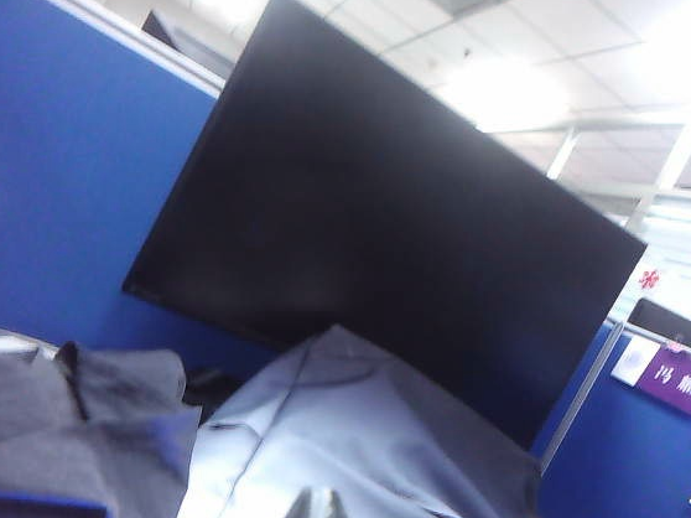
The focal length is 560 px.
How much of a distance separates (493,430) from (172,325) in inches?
17.47

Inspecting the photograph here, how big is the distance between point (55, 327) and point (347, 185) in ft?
1.377

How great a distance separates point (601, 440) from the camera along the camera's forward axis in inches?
38.62

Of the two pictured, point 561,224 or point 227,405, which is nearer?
point 227,405

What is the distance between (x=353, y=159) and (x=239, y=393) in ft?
0.946

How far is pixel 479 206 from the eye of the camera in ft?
2.333

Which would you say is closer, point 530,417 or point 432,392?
point 432,392

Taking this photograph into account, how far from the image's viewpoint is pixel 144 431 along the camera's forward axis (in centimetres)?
38.7

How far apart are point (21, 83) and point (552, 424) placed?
1.014m

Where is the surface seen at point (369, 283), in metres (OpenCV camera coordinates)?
(0.030, 0.030, 0.696)

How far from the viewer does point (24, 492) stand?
318mm

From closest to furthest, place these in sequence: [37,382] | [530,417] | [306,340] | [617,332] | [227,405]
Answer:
[37,382]
[227,405]
[306,340]
[530,417]
[617,332]

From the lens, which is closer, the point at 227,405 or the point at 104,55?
the point at 227,405

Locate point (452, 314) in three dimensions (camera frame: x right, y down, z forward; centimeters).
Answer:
(14.3, 7.3, 74.0)

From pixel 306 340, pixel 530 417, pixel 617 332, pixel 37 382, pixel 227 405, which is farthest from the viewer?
pixel 617 332

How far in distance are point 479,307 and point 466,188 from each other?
16.4cm

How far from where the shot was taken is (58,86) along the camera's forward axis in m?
0.689

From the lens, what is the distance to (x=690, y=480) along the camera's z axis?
0.817m

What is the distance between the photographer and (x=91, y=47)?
0.690 metres

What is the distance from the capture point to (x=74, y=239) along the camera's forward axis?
0.727m

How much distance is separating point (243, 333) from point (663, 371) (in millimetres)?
714

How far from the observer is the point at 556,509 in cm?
100.3

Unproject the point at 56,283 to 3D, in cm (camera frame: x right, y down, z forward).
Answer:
(-36.3, 3.1, 73.1)
